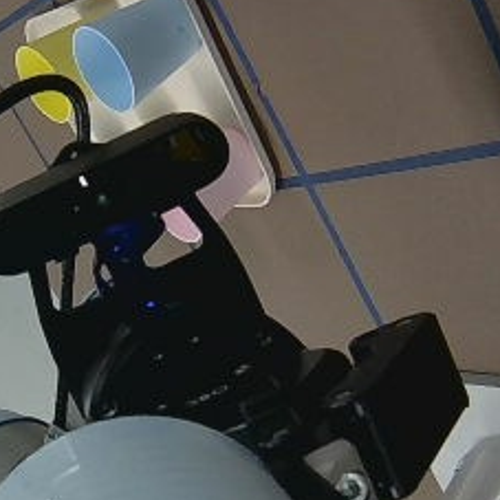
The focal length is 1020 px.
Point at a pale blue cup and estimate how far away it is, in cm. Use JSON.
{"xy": [137, 45], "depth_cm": 80.1}
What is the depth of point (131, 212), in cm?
32.4
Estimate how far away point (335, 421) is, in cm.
24.3
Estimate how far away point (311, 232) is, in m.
0.892
